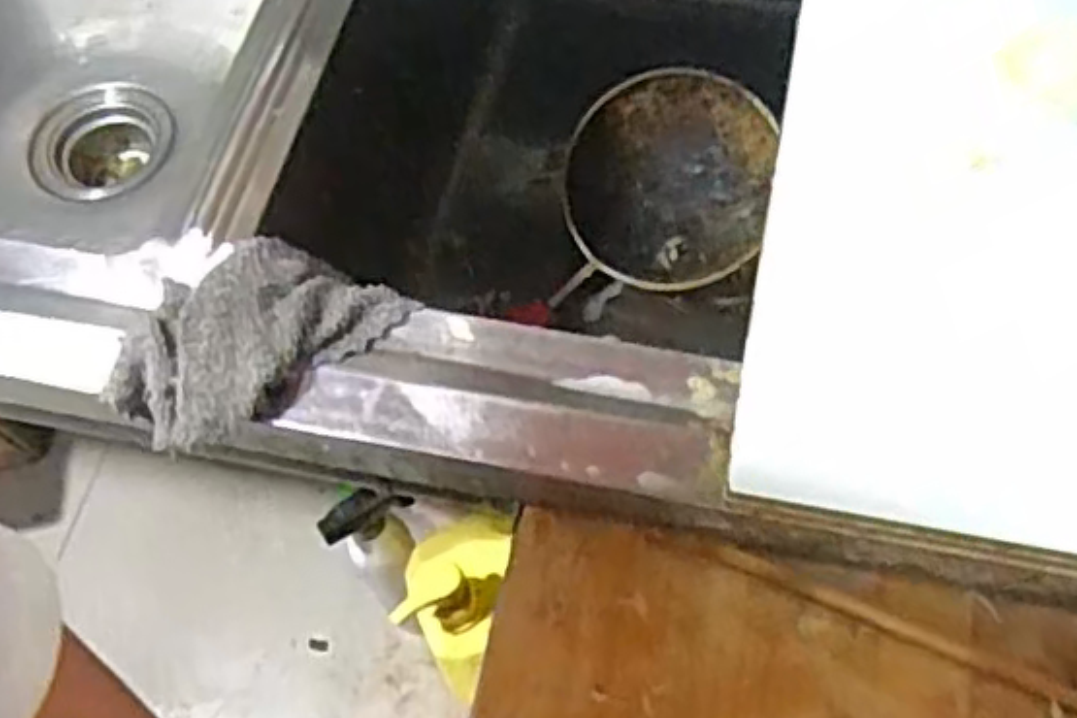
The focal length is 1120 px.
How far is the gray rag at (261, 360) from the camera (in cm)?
50.2
